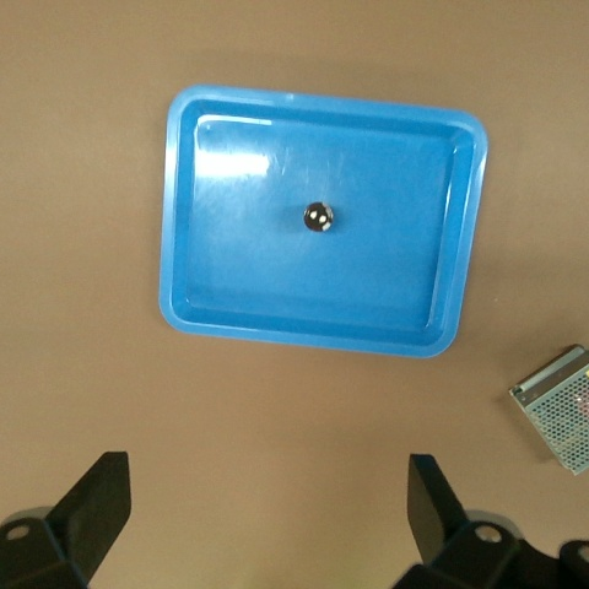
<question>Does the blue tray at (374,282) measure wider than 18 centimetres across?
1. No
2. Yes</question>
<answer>2</answer>
